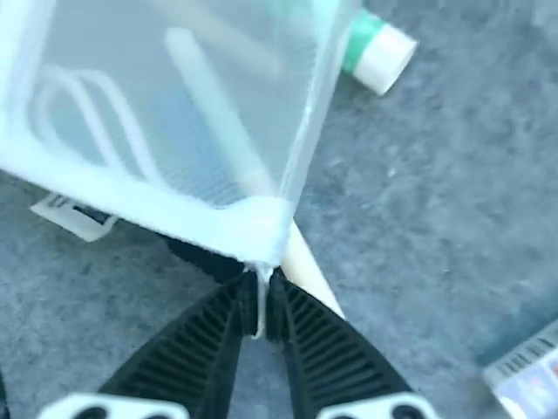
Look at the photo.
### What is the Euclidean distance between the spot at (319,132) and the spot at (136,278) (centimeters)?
9.0 centimeters

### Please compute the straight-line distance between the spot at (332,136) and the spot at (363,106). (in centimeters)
About 1.5 centimeters apart.

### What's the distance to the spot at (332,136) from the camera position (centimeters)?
About 14.5 centimeters from the camera.

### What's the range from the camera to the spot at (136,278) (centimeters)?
The camera is 15.3 centimeters from the spot at (136,278).

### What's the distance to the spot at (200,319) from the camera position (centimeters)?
The depth is 10.1 centimeters.

